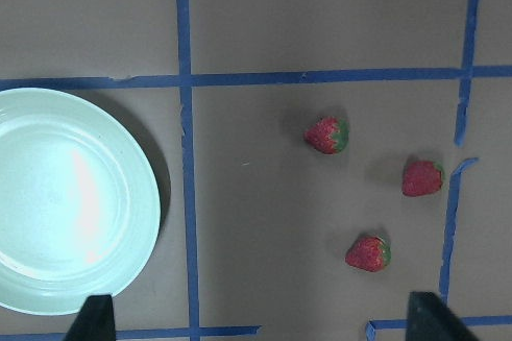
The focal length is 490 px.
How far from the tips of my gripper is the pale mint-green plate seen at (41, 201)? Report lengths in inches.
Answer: That's about 12.8 inches.
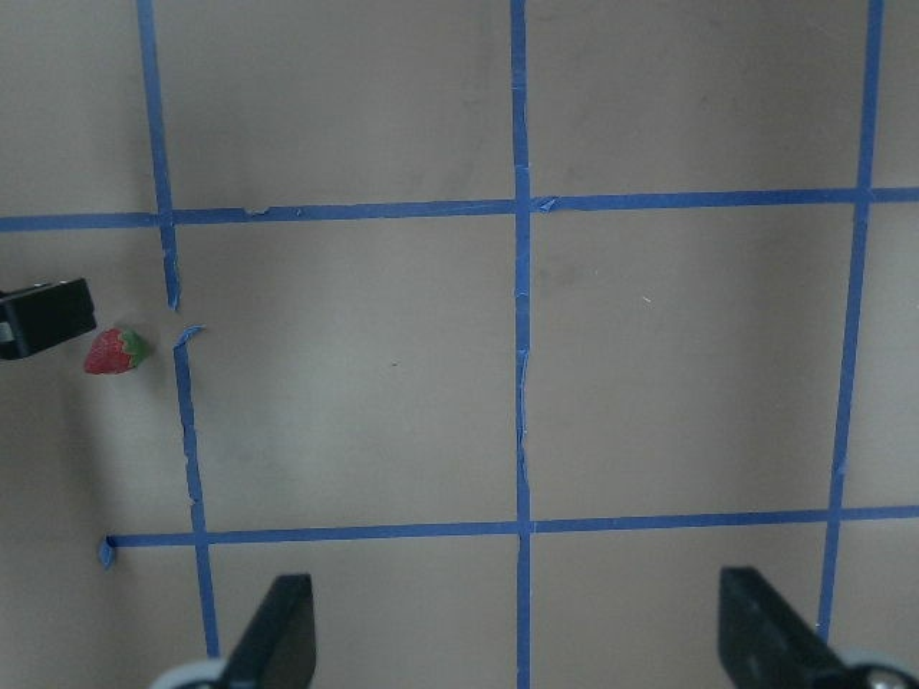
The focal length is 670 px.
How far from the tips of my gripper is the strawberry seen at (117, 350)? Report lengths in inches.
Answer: That's about 14.9 inches.
